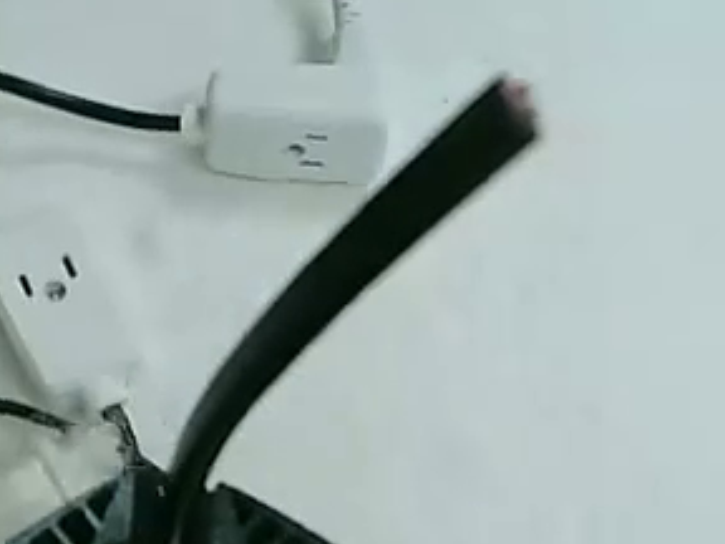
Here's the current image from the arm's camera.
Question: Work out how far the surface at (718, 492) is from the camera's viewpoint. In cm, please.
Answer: 28.8

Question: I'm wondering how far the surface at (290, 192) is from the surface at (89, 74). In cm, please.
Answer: 7.0

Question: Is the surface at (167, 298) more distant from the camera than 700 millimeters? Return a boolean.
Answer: false

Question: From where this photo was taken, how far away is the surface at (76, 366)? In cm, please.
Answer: 26.6

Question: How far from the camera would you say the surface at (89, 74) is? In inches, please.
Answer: 12.9

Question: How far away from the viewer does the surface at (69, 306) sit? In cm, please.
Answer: 27.3

